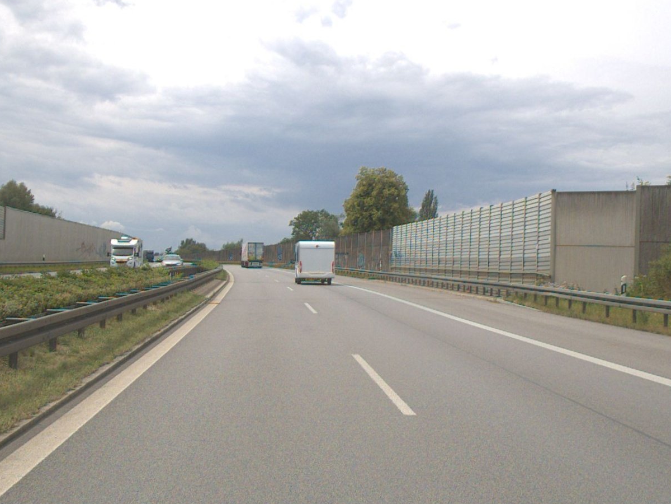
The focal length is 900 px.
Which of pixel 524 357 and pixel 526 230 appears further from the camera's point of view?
pixel 526 230

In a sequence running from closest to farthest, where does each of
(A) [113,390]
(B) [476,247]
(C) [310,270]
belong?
(A) [113,390] < (B) [476,247] < (C) [310,270]

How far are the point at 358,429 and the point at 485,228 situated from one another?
39.0 m

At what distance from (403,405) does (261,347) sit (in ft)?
22.4

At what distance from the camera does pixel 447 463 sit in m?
7.09

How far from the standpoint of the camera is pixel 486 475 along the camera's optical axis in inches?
268

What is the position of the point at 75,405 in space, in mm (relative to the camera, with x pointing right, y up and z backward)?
(-2765, -1559, -9498)

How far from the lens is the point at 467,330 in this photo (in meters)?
21.6

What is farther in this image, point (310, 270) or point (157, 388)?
point (310, 270)

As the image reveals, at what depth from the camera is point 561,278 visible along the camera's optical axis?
3559cm

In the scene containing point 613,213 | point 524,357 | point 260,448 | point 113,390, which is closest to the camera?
point 260,448

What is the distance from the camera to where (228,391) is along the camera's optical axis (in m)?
10.7

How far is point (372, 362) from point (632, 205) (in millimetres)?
23109

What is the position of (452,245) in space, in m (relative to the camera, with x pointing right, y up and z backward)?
(6.95, 0.40, -54.04)

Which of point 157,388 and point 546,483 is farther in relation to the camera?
point 157,388

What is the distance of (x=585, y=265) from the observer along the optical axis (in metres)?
35.2

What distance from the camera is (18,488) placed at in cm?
605

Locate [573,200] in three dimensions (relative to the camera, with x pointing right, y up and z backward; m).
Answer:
(9.25, 1.91, -35.50)

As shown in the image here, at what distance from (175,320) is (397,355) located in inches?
318

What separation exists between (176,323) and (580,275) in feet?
63.7

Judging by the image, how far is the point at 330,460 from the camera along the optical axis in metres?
7.07

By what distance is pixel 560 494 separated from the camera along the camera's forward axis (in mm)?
6173

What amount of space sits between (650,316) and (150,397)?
17316mm
